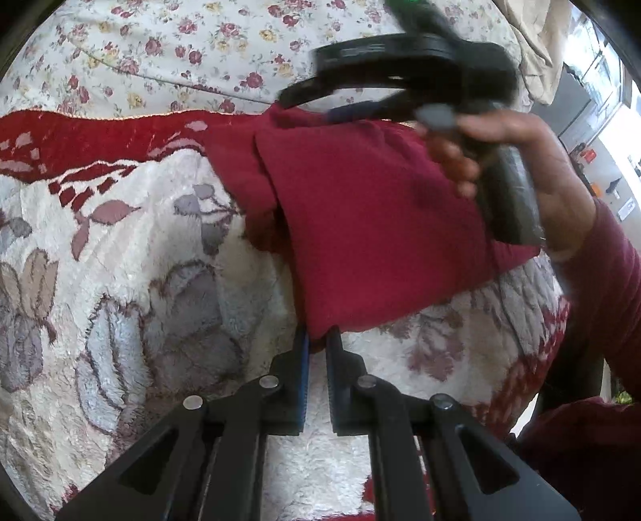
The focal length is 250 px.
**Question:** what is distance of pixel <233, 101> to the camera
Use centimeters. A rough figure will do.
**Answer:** Approx. 28 cm.

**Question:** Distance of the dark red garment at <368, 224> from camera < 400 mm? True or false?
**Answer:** True.

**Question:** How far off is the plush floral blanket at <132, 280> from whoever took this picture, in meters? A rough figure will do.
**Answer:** Approx. 0.13 m.

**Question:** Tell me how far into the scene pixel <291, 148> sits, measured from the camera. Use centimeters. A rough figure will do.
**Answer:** Approx. 18 cm.

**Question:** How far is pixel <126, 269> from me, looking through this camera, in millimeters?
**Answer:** Approx. 131 mm.

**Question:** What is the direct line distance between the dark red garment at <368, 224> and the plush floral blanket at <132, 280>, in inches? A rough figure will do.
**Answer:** Approx. 6 in.

